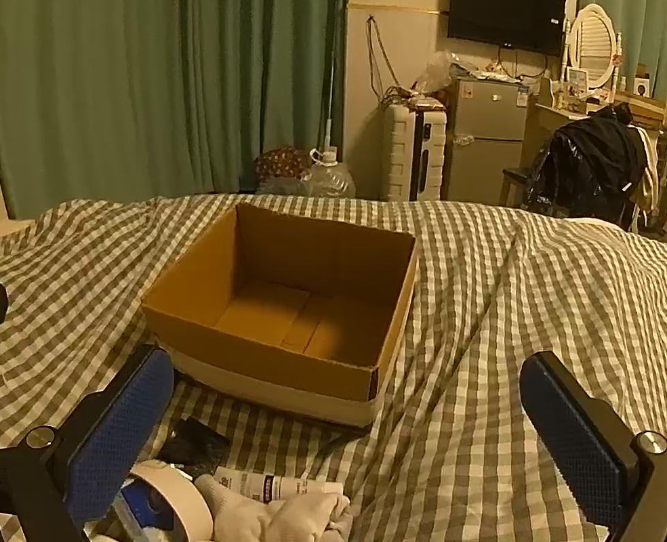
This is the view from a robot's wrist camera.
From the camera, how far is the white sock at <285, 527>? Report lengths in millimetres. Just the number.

225

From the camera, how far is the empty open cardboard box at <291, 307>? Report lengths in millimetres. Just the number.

490

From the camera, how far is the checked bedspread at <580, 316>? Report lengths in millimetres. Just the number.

387

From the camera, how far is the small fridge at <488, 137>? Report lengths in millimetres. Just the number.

1894

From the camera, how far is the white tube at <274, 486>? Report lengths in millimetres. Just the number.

305

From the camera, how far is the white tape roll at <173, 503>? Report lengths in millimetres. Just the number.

225

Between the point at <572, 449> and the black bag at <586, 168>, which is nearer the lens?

point at <572, 449>

